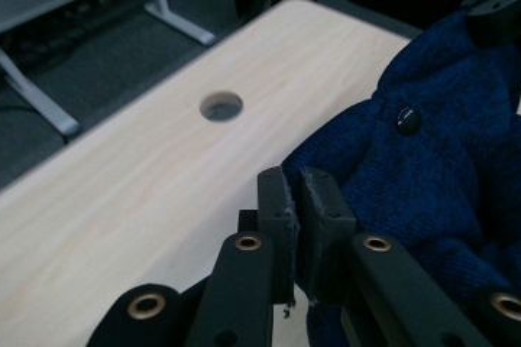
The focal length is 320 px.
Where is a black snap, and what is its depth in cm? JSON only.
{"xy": [408, 119], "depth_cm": 11.6}
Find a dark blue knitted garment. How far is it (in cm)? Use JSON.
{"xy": [458, 187], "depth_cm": 12.1}
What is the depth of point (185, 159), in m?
0.320
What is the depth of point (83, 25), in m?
1.706
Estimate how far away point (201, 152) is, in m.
0.325
